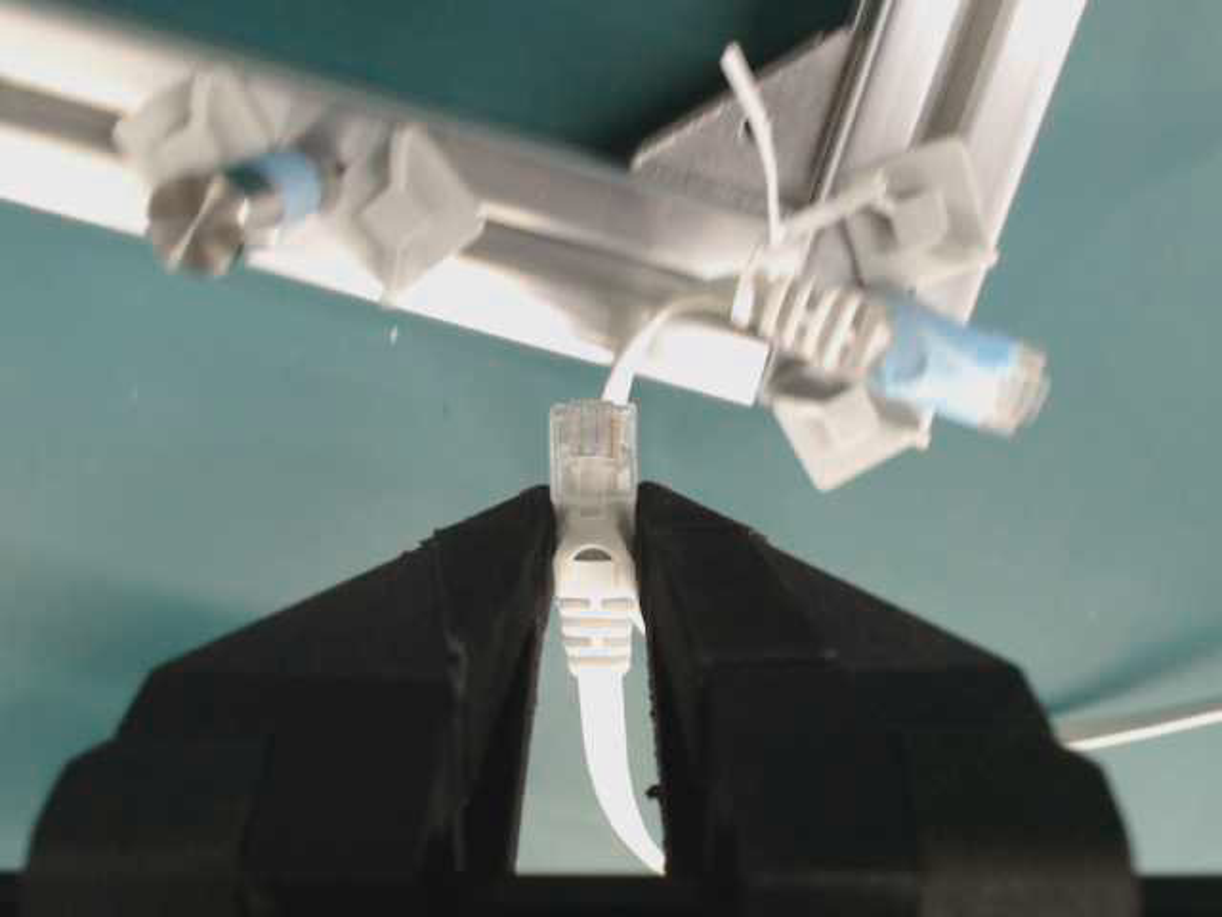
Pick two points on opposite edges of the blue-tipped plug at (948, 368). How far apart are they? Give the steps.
True size ≈ 2.3 cm
Edges: (888, 343), (1039, 407)
Apparent size = √((1039 - 888)² + (407 - 343)²) = 164 px
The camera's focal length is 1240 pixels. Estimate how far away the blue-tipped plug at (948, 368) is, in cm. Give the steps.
Distance from the camera = focal length · true size / apparent size = 1240 · 2.3 / 164 = 17.4 cm
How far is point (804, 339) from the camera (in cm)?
17.1
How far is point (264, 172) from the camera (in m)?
0.161
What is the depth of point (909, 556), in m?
0.243
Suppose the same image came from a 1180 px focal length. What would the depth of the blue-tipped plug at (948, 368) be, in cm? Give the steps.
Distance from the camera = focal length · true size / apparent size = 1180 · 2.3 / 164 = 16.5 cm
